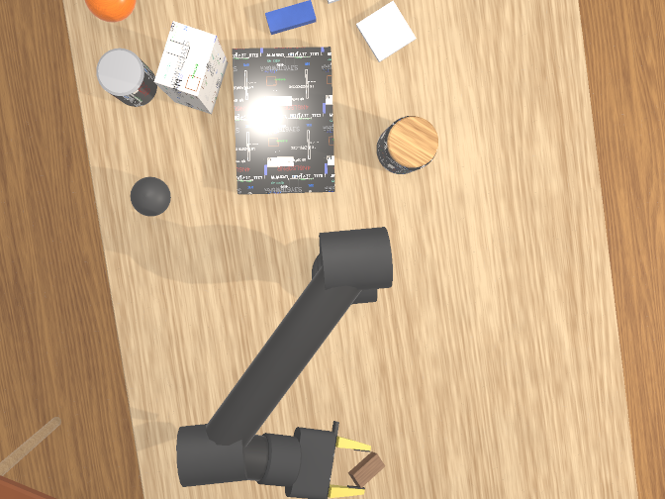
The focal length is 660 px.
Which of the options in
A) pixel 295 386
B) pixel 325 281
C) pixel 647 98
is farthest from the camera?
pixel 647 98

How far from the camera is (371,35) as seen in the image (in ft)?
3.759

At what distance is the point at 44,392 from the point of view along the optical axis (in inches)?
76.20

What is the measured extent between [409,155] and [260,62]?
304 millimetres

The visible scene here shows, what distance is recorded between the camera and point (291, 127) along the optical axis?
112.4 cm

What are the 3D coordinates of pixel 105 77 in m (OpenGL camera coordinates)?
(-0.354, 0.268, -1.023)

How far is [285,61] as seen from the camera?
3.668 feet

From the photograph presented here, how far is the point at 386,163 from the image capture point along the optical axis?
111.3 cm

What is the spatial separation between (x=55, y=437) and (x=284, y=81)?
1389mm

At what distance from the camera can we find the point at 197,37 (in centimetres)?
96.7

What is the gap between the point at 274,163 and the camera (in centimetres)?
112.5

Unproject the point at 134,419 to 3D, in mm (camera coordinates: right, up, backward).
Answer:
(-351, -300, -1162)

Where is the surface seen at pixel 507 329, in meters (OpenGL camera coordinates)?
(0.314, -0.143, -1.195)

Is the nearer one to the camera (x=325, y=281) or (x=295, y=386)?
(x=325, y=281)

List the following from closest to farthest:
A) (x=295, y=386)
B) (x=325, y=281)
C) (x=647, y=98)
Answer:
1. (x=325, y=281)
2. (x=295, y=386)
3. (x=647, y=98)

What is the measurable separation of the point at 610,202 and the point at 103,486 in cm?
174.3

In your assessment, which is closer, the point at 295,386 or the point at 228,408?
the point at 228,408

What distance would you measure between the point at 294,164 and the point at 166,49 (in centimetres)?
28.3

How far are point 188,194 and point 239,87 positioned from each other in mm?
204

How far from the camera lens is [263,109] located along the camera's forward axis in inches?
44.08

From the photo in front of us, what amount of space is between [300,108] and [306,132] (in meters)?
0.041

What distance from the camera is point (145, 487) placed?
1.169 m

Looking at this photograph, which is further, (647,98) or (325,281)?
(647,98)
